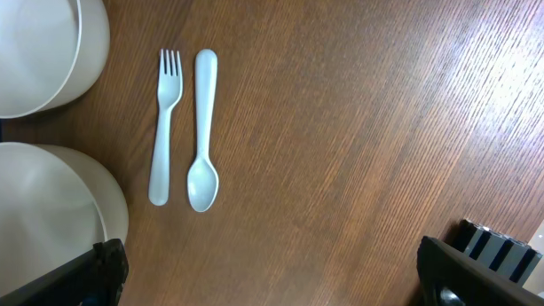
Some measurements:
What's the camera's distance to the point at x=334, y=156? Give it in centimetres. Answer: Close to 28.4 cm.
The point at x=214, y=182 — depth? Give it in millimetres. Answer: Maybe 295 mm.
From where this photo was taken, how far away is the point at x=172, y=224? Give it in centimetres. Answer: About 31.6 cm.
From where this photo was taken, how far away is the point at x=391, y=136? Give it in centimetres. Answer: It's 27.5 cm away.
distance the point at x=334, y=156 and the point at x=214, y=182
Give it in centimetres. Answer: About 12.4 cm apart.
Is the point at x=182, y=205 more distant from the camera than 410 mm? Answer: no
